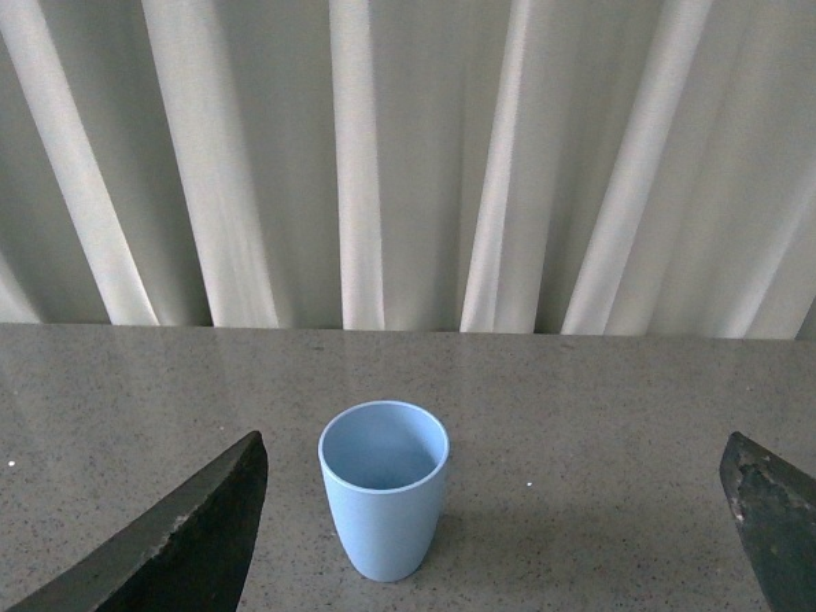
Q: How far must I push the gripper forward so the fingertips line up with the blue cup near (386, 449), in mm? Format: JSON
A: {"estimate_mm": 212}
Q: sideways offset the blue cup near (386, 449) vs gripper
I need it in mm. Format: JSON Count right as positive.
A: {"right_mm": -45}
